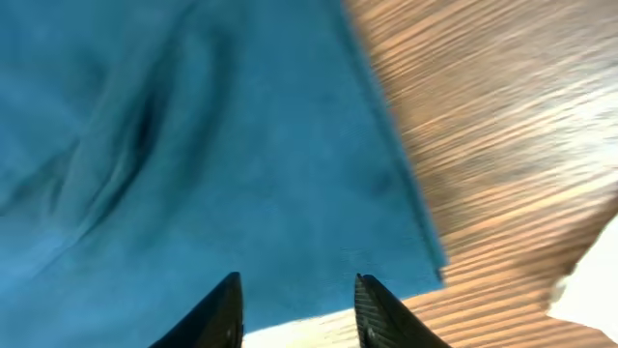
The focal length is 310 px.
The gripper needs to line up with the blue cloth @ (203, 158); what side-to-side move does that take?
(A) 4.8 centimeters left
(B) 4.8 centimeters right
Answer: (A)
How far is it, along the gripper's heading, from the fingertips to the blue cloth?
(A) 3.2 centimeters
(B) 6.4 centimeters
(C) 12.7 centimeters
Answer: (B)
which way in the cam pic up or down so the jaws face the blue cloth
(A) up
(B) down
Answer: (A)
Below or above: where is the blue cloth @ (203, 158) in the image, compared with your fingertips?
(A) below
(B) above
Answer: (B)
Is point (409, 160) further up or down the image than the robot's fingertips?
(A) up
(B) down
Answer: (A)
